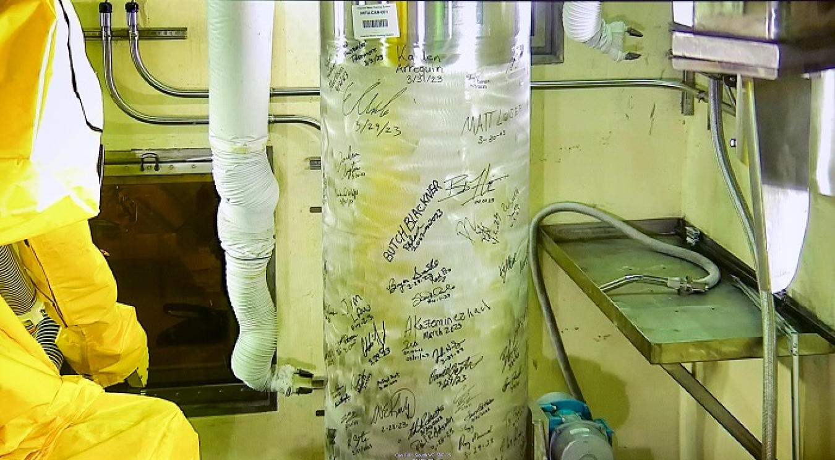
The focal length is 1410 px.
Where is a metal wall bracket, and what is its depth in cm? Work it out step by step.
Pixel: (142, 33)
Edge pixels: (85, 34), (188, 33)
Apparent size = √((188 - 85)² + (34 - 33)²) = 103 px
Physical size ≈ 33.0 cm
Distance from the camera = focal length × physical size / apparent size = 1410 × 33.0 / 103 = 451.7 cm
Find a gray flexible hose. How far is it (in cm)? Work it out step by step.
Pixel: (625, 230)
Edge pixels: (539, 305), (653, 238)
Apparent size = √((653 - 539)² + (305 - 238)²) = 132 px
Physical size ≈ 44.3 cm
Distance from the camera = focal length × physical size / apparent size = 1410 × 44.3 / 132 = 473.2 cm
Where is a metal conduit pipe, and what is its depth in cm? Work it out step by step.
Pixel: (279, 93)
Edge pixels: (133, 60), (730, 106)
Apparent size = √((730 - 133)² + (106 - 60)²) = 599 px
Physical size ≈ 191.6 cm
Distance from the camera = focal length × physical size / apparent size = 1410 × 191.6 / 599 = 451.0 cm
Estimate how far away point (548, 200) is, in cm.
481.3
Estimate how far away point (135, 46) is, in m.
4.40
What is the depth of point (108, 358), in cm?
428.9
